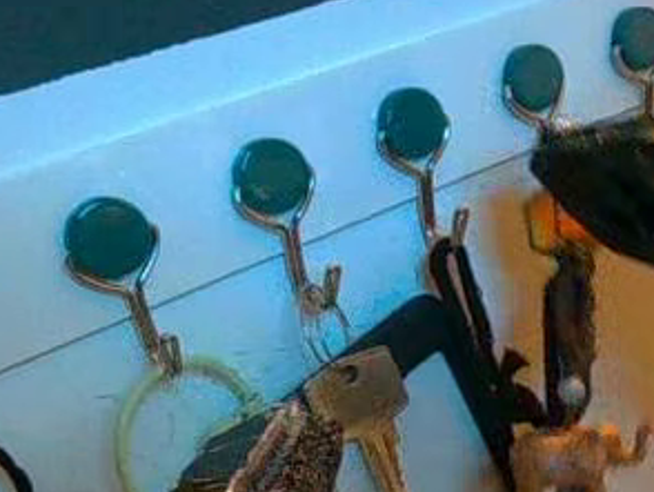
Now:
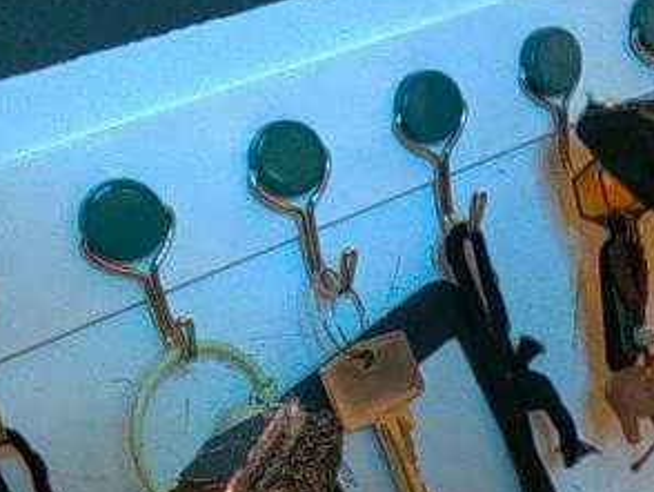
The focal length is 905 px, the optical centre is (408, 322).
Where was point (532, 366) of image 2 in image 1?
[516, 378]
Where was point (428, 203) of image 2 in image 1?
[411, 219]
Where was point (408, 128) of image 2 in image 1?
[391, 144]
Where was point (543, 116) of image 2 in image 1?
[527, 132]
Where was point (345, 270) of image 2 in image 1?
[329, 285]
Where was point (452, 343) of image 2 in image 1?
[436, 357]
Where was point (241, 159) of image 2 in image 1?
[225, 176]
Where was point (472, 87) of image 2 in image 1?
[455, 105]
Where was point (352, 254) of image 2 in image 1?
[336, 270]
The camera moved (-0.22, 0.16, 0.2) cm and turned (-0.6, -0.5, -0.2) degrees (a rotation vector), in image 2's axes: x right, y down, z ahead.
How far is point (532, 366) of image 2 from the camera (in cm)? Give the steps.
Match in image 1: (516, 378)
Lens distortion: small
Without the rotation = (516, 378) rotated by (0.6, 0.5, 0.2) degrees = (524, 369)
Shift in x = 524 − 532 = -8 px, too small to triangulate
Depth by eye ≈ 27.4 cm
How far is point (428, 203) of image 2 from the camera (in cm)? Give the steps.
Match in image 1: (411, 219)
Lens distortion: small
Without the rotation = (411, 219) rotated by (0.6, 0.5, 0.2) degrees = (419, 209)
Shift in x = 419 − 428 = -9 px, too small to triangulate
Depth by eye ≈ 25.2 cm
